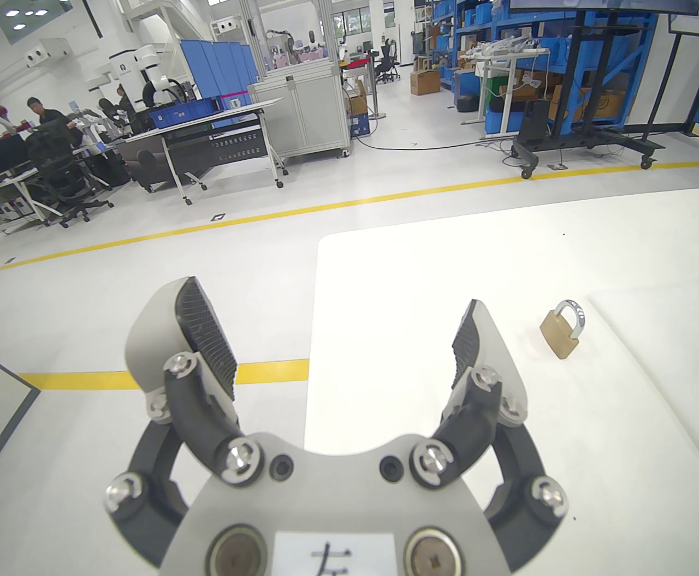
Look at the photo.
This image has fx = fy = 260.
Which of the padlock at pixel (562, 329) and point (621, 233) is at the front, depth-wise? the padlock at pixel (562, 329)
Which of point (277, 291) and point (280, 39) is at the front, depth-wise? point (277, 291)
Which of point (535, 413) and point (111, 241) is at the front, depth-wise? point (535, 413)
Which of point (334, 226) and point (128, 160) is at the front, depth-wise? point (334, 226)
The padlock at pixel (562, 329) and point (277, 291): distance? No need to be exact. 133 cm
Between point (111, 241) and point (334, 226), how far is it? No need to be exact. 225 cm
